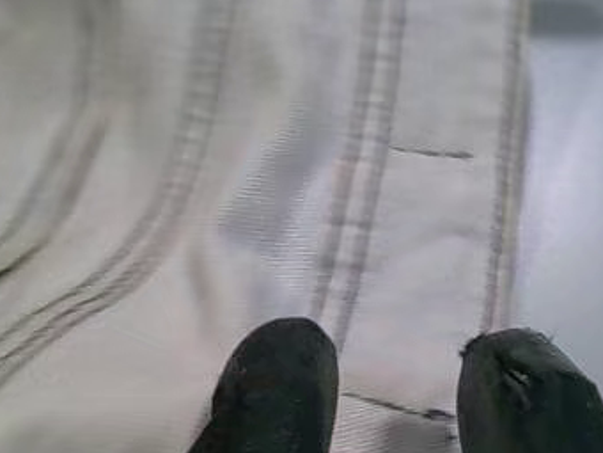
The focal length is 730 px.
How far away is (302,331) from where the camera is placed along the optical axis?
9.0 cm

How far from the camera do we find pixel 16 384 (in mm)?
119

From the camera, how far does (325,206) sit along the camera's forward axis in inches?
5.65

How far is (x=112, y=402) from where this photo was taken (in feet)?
0.38

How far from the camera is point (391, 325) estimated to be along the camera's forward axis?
0.13m

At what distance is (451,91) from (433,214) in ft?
0.10

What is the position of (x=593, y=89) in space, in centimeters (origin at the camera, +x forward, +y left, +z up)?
(17.3, -7.2, 3.3)

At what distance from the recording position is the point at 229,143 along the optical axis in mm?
153

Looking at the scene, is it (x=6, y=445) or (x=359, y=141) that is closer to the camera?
(x=6, y=445)

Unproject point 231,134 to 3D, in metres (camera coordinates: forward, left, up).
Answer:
(0.154, 0.014, 0.019)

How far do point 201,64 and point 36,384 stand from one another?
0.267 ft

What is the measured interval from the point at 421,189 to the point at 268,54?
0.153 ft

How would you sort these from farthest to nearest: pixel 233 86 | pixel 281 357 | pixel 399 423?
pixel 233 86
pixel 399 423
pixel 281 357

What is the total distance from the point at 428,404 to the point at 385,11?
9.3 centimetres

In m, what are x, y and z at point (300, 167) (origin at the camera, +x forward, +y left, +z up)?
(0.147, 0.000, 0.012)

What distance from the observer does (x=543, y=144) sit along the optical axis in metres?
0.16

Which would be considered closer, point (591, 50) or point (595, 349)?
point (595, 349)

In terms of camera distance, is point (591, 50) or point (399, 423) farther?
point (591, 50)

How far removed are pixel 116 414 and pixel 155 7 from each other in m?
0.10

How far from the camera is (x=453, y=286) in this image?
130 millimetres

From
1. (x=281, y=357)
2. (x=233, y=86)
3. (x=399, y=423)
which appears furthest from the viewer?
(x=233, y=86)

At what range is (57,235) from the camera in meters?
0.16

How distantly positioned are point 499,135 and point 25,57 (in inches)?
4.82
